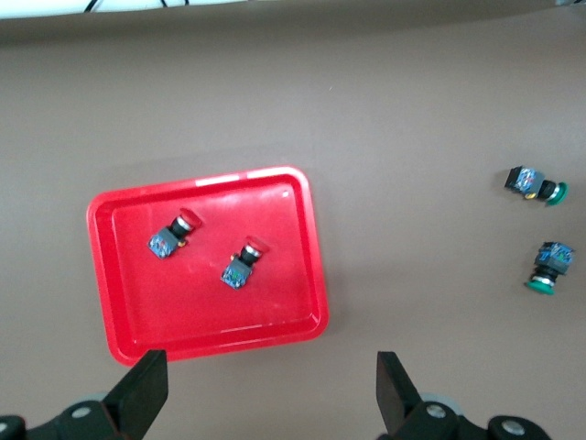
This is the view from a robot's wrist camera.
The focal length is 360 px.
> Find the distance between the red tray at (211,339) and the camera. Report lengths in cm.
54.9 cm
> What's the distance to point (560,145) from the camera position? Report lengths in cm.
56.2 cm
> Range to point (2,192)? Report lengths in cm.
54.4 cm
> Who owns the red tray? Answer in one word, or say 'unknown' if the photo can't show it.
Unknown
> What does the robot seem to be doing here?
It seems to be sorting small button-like parts by colour, perhaps using the tray for one kind.
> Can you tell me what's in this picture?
A red tray holding two small push-button-like parts with red caps sits on a grey surface, with two similar green-capped parts off to the right and dark gripper fingers at the bottom edge.
